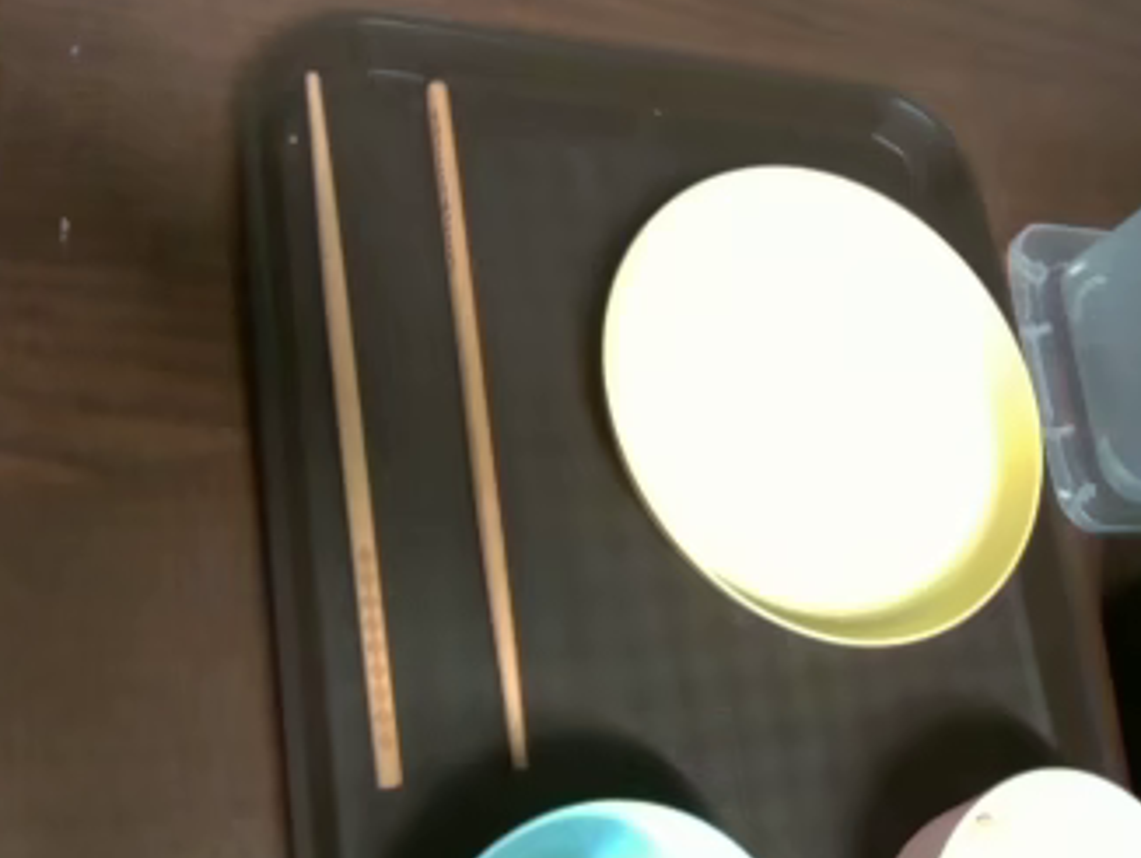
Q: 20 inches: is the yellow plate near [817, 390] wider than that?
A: No.
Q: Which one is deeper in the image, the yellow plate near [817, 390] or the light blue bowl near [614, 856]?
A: The yellow plate.
